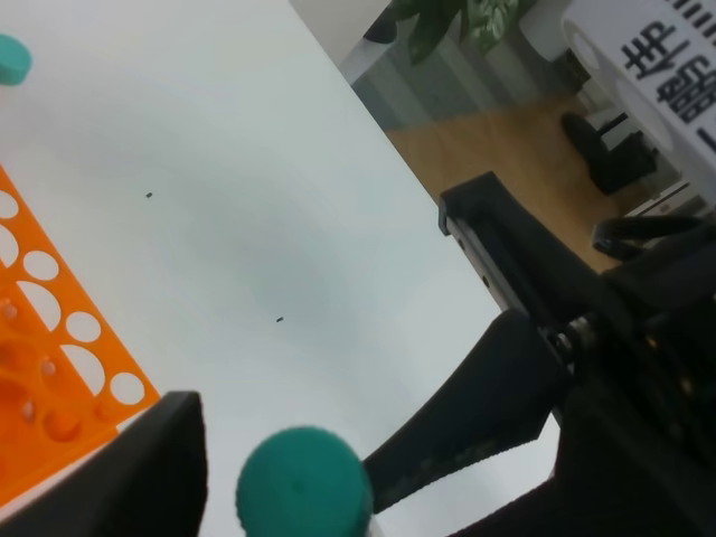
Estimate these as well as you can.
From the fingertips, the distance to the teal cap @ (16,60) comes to 10 inches.
